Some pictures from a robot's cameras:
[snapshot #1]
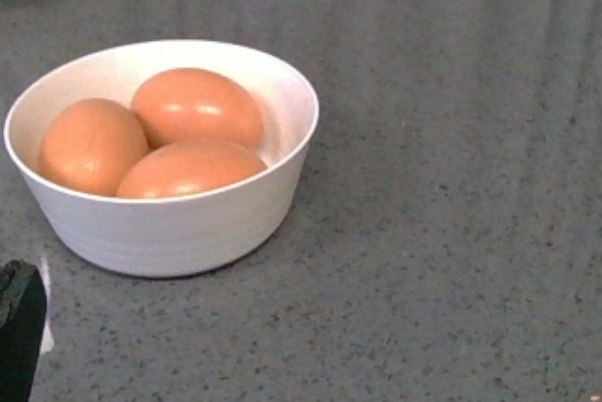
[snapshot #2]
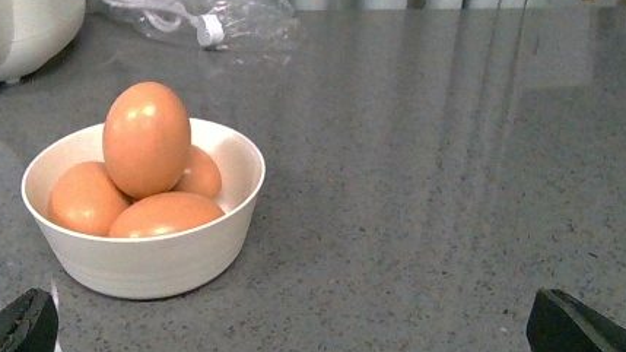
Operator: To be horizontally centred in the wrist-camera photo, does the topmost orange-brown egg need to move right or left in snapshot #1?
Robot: right
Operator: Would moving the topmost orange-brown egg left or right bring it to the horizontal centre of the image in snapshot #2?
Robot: right
